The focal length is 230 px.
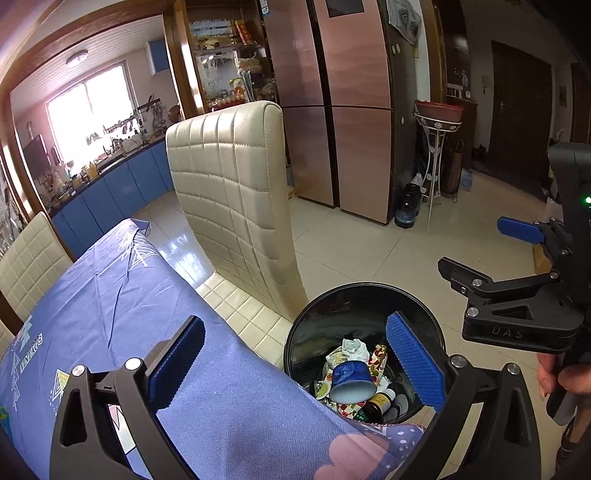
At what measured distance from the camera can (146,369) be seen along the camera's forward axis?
0.194 ft

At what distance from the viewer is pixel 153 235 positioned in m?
2.02

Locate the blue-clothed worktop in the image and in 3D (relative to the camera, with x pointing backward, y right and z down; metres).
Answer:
(111, 295), at (-0.305, -0.333, 0.081)

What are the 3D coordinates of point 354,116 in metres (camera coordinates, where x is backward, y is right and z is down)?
(-1.127, 0.344, -0.786)

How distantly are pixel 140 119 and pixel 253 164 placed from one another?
11.583ft

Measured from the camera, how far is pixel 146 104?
2.31 m

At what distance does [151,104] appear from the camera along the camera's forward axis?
7.769 ft

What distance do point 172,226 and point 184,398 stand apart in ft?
7.40

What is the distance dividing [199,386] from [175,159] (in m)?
0.50

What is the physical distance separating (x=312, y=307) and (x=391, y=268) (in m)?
1.04

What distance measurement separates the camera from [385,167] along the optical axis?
1.22 meters

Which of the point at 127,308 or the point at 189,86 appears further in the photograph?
the point at 189,86

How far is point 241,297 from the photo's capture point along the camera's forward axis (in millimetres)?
671

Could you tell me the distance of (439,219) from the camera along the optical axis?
1.47 metres

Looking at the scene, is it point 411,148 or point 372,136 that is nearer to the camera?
point 372,136

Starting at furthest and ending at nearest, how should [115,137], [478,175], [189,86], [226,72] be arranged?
[115,137]
[478,175]
[226,72]
[189,86]

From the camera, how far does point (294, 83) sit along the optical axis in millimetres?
1208

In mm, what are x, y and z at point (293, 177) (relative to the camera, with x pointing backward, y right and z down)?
(-1921, -17, -643)
